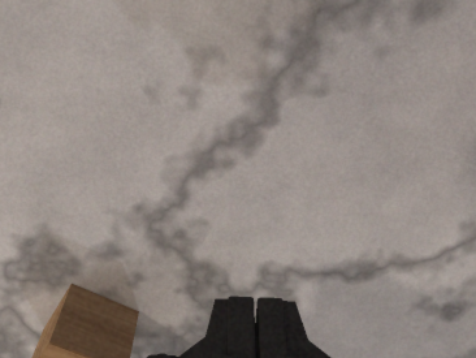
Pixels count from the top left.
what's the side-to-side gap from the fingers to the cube left: 63 mm
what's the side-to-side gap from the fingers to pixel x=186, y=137 left: 23 mm
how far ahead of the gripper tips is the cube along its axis roughly 26 mm
